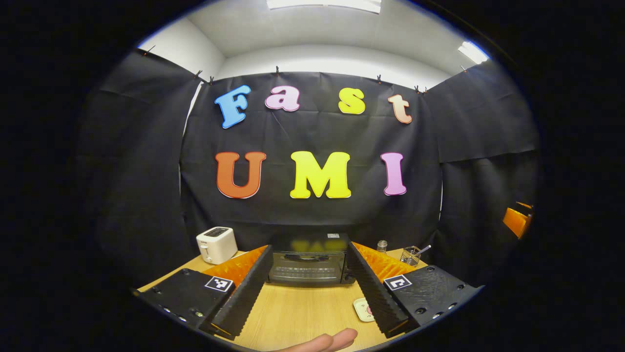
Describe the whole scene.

A fisheye view shows a two-jawed gripper over a light wooden table with a black oven and a white appliance at the back. Behind them, a black curtain carries colourful letters spelling "Fast UMI". Part of a person's hand shows at the bottom edge.

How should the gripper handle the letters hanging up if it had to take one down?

Grip the edge gently and pull slowly.

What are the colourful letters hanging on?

A black curtain.

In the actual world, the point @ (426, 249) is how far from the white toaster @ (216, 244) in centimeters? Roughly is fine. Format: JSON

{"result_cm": 84}

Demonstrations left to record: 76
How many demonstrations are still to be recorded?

There are 76 demonstrations left to record.

